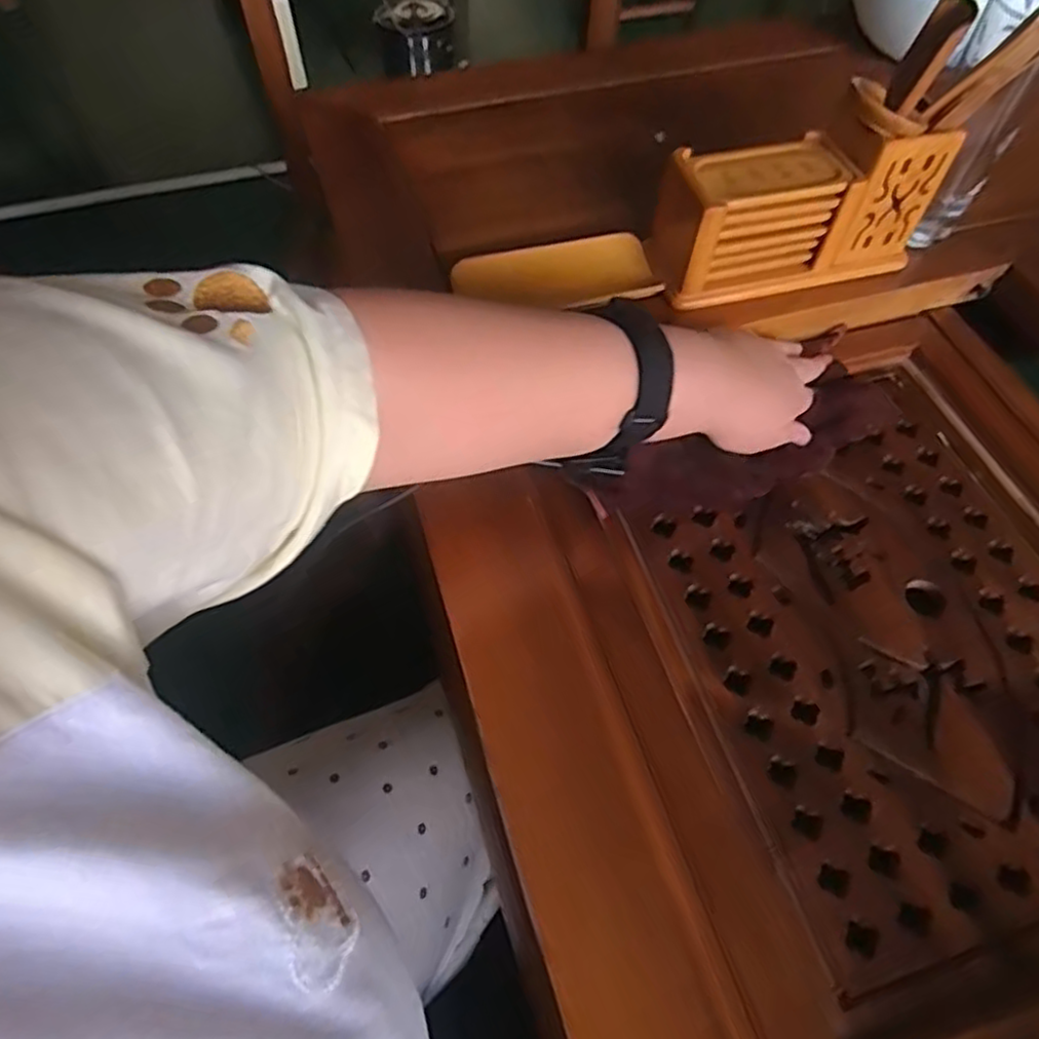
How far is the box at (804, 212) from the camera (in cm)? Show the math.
Opposite edges: (652, 223), (937, 190)
Real span ≈ 20.8 cm
Span in the image = √((937 - 652)² + (223 - 190)²) = 287 px
Focal length ≈ 700 px
Depth = focal length · real span / span in the image = 700 · 20.8 / 287 = 50.7 cm
